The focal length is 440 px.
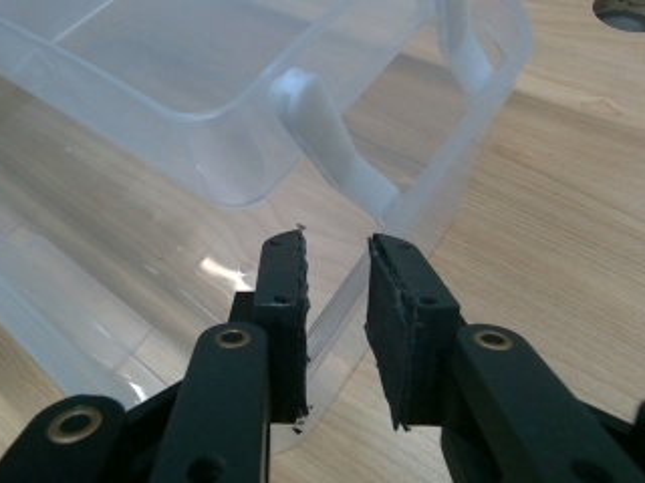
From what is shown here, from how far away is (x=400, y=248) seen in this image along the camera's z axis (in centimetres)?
9.7

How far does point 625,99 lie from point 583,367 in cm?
17.0

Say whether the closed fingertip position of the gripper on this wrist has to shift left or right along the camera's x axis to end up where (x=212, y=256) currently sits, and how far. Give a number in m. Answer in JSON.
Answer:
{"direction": "left", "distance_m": 0.062}

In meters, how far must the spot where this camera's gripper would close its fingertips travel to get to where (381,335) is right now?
0.03

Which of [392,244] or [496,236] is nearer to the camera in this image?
[392,244]

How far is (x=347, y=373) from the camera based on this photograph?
0.19m

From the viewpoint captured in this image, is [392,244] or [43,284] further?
[43,284]

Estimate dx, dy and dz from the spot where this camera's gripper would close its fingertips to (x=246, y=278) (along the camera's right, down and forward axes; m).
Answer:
(-0.042, 0.013, 0.112)

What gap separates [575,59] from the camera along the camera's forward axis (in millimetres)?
288

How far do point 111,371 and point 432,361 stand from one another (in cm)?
18.1

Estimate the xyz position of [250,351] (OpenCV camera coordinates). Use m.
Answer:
(-0.011, 0.017, 0.068)

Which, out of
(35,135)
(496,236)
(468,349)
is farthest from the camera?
(35,135)

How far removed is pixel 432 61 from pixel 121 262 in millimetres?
236

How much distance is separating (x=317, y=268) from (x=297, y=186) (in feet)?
0.18

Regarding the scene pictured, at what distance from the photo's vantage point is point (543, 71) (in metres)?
0.28

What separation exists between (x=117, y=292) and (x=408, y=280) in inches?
7.56

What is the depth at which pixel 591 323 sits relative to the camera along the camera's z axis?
20.1cm

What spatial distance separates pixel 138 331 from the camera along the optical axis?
0.707 feet

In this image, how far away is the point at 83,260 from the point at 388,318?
21.2 centimetres

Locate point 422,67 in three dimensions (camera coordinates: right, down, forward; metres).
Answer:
(0.066, -0.117, 0.297)

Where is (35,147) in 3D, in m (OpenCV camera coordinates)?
(-0.199, -0.065, 0.290)

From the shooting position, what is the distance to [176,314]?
0.22 metres

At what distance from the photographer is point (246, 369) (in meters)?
0.06

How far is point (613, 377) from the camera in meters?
0.19

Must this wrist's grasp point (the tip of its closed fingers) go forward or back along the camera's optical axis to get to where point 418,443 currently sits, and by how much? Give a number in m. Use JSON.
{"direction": "forward", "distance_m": 0.068}

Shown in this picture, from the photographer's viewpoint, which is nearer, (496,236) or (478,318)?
(478,318)

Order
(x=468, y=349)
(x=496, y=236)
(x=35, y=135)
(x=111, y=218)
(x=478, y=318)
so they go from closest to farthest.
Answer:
(x=468, y=349) → (x=478, y=318) → (x=496, y=236) → (x=111, y=218) → (x=35, y=135)
